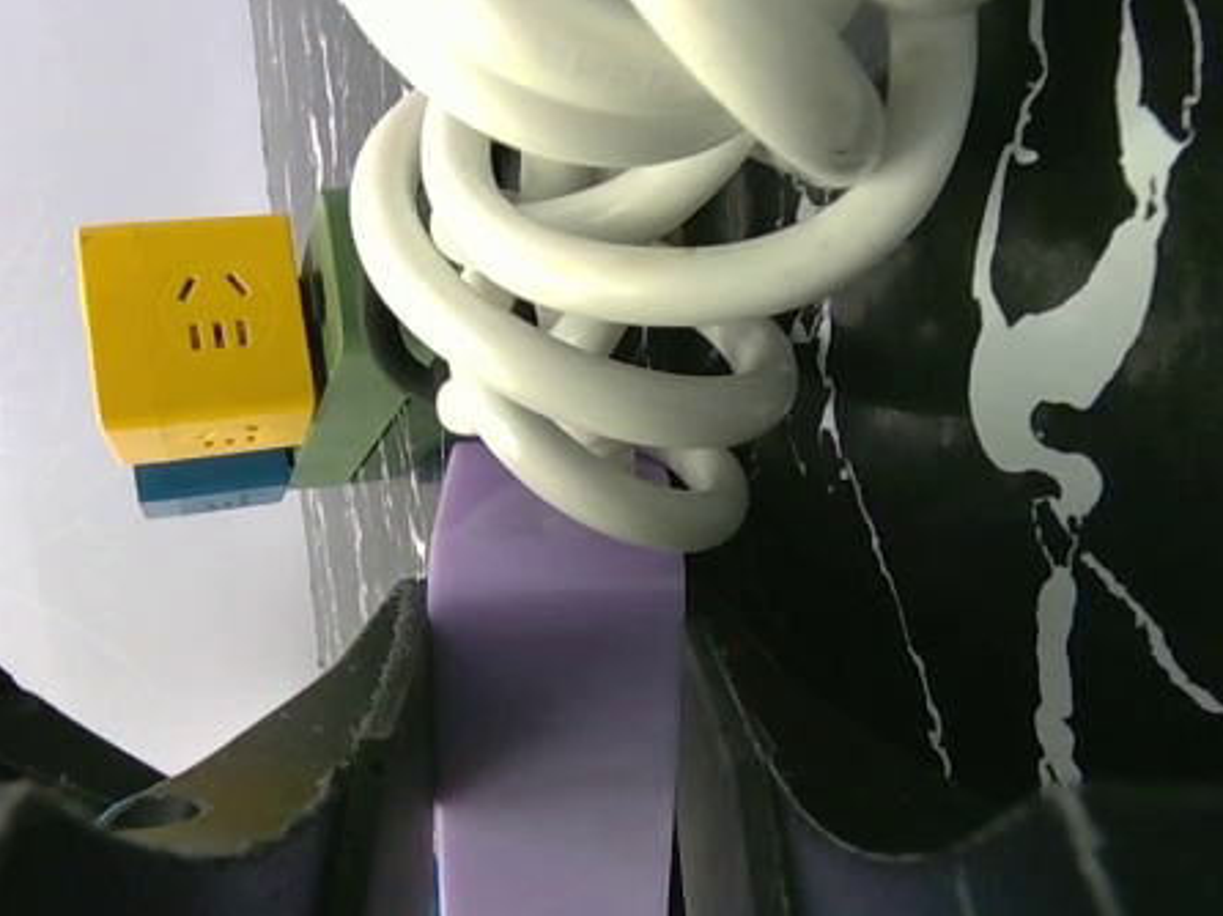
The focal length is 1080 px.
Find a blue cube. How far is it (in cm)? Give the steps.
Location: (239, 478)
Opposite edges: (139, 493), (289, 474)
Span in pixels = sqrt((289 - 139)^2 + (493 - 474)^2) = 151 px
Physical span: about 5.7 cm
Distance = focal length * physical span / span in pixels = 1080 * 5.7 / 151 = 40.8 cm
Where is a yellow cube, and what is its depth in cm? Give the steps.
Location: (201, 374)
Opposite edges: (185, 219), (210, 454)
Span in pixels = sqrt((210 - 185)^2 + (454 - 219)^2) = 236 px
Physical span: about 7.0 cm
Distance = focal length * physical span / span in pixels = 1080 * 7.0 / 236 = 32.0 cm
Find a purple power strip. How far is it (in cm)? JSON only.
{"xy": [555, 621], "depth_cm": 12.6}
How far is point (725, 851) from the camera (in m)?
0.098
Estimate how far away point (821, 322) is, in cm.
12.3
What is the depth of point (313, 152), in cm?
48.4
